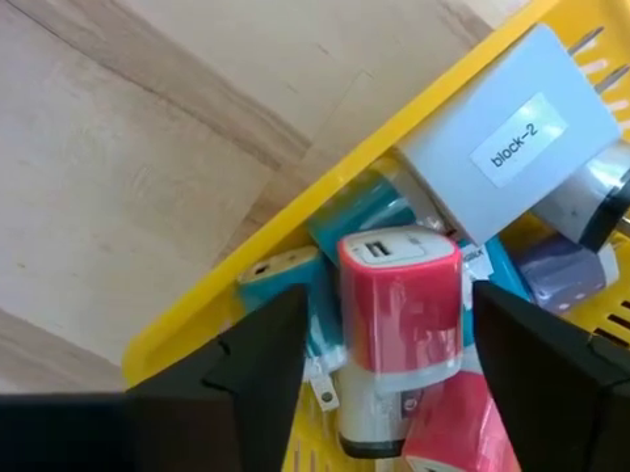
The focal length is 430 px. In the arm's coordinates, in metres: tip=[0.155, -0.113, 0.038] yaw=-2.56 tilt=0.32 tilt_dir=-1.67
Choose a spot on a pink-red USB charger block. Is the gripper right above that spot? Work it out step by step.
Pink-red USB charger block: at (393, 302)
Spot straight below the gripper: (399, 304)
Error right in the image ≈ -0.007 m
Error up in the image ≈ 0.006 m
Image right, in the arm's axes = (cos(yaw), sin(yaw)) = (cos(-2.56), sin(-2.56)) = (-0.836, -0.549)
Image up, in the arm's axes = (-sin(yaw), cos(yaw)) = (0.549, -0.836)
Move = error right · image right + error up · image up = -0.007 · (-0.836, -0.549) + 0.006 · (0.549, -0.836) = (0.009, -0.001) m
Target = tip + move = (0.155, -0.113) + (0.009, -0.001) = (0.164, -0.114) m
Length of the move = √(0.009² + (-0.001)²) = 0.009 m
Lined up (within 0.02 m)? 0.009 < 0.02, so yes
